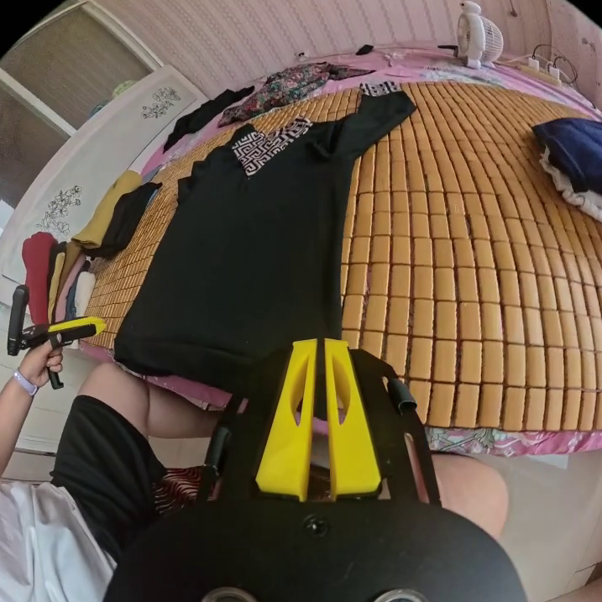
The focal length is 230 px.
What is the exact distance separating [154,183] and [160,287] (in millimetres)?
594

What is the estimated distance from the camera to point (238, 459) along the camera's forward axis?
57mm

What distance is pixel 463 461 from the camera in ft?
0.472

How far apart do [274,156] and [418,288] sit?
38.9 centimetres

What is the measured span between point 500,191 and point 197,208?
50.9 cm

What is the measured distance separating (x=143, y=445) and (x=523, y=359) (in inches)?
22.34

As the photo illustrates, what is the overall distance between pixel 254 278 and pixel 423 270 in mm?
195

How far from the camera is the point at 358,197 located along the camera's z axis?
29.3 cm

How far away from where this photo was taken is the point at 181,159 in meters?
0.801

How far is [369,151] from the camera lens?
0.338 meters

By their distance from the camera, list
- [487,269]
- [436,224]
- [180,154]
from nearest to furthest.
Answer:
1. [487,269]
2. [436,224]
3. [180,154]

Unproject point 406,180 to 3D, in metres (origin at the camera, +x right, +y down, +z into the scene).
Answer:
(0.136, -0.165, 0.277)

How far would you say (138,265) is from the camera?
506mm

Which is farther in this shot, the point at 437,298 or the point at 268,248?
the point at 268,248

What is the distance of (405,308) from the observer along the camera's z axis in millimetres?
208

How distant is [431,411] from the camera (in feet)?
0.533

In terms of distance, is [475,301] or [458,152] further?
[458,152]

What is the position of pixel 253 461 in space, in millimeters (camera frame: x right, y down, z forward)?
(-15, 45, 57)

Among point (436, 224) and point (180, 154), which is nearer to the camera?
point (436, 224)

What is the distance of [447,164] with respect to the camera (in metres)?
0.266

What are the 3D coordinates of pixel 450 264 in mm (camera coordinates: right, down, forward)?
(149, -41, 208)

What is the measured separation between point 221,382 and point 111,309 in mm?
480

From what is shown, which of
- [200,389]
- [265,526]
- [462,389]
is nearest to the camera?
[265,526]
